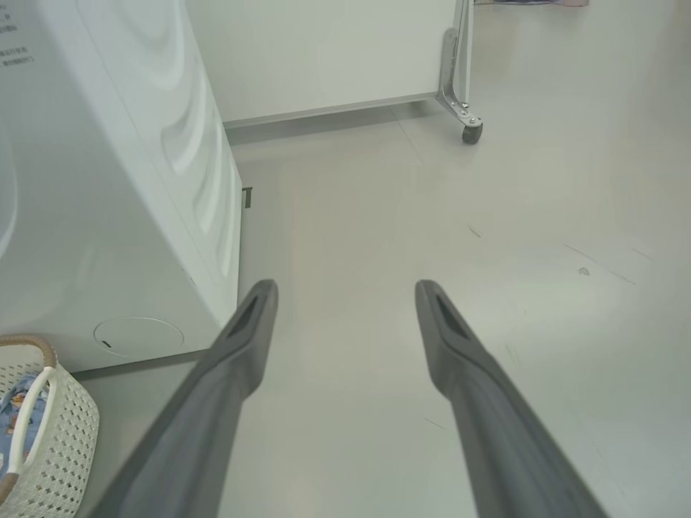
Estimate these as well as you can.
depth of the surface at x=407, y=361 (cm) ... 52
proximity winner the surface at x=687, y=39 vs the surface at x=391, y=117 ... surface at x=391, y=117
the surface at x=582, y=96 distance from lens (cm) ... 109
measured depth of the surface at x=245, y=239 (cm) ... 72
